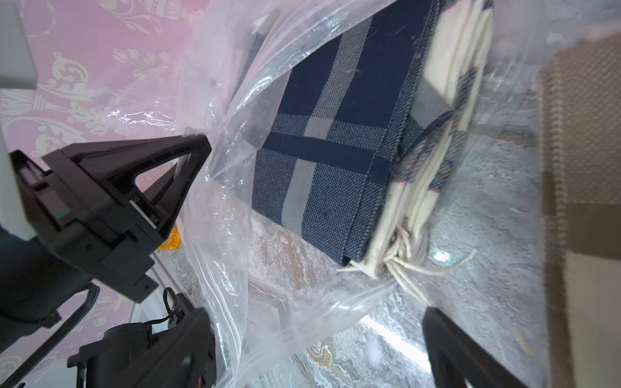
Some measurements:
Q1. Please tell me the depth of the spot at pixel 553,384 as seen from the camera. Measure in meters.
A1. I'd say 0.108 meters.

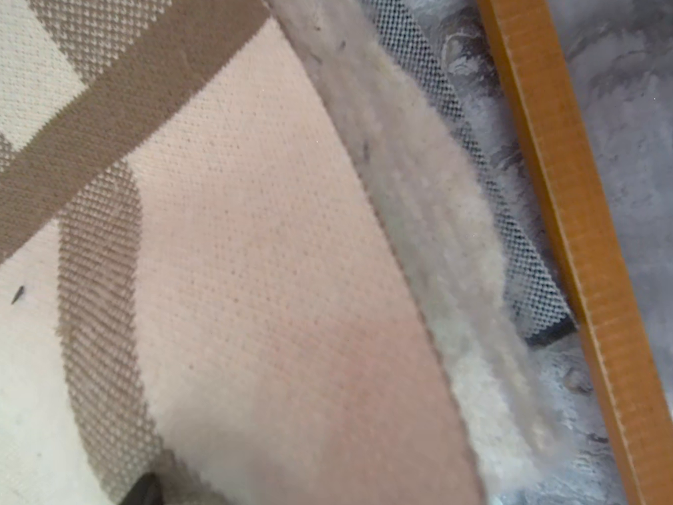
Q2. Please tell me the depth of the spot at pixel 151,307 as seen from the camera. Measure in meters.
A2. I'd say 0.091 meters.

